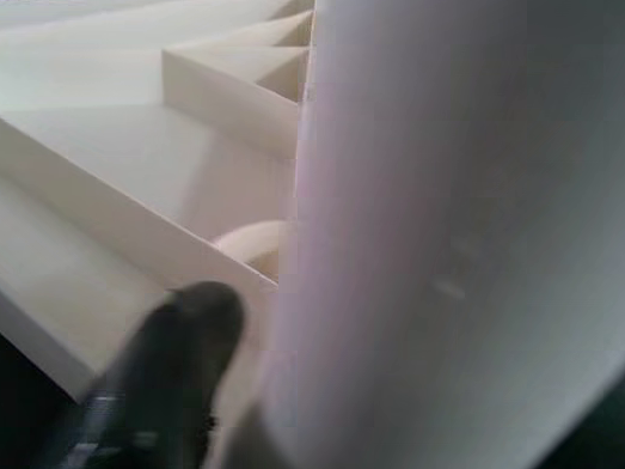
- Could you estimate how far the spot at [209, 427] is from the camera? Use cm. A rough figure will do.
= 7
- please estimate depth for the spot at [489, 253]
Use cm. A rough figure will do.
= 6
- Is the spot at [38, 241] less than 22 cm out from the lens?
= Yes
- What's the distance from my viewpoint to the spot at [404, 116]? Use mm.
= 57
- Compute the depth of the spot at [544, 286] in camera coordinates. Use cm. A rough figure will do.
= 6
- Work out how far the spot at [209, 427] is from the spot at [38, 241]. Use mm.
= 126
